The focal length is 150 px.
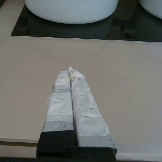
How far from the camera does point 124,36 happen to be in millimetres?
404

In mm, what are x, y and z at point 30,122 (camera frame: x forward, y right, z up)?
(224, -82, -67)

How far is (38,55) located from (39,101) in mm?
122

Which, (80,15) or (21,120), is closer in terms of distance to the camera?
(21,120)

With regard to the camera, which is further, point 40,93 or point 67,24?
point 67,24

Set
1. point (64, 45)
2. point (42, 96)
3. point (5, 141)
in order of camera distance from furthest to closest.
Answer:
point (64, 45)
point (42, 96)
point (5, 141)

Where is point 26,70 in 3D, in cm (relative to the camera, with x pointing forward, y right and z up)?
(29.1, -11.6, 2.2)

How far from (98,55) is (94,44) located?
4.3 centimetres

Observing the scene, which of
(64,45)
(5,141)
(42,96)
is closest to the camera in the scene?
(5,141)

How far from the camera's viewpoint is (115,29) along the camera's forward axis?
16.64 inches

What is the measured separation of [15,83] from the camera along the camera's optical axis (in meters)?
0.27

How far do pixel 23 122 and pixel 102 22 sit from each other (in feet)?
1.17

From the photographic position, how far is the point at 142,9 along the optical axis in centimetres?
51.3

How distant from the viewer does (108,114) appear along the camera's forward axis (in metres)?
0.25

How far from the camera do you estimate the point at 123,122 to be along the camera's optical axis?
248 mm

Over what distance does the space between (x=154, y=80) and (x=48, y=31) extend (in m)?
0.28

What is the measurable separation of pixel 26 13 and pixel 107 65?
0.31 meters

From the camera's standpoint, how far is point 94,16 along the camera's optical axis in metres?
0.41

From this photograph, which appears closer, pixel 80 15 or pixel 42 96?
pixel 42 96

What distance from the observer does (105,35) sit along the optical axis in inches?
15.70

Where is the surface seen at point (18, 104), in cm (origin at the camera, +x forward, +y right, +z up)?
(24.1, -11.0, -4.1)

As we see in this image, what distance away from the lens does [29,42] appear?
1.151 ft
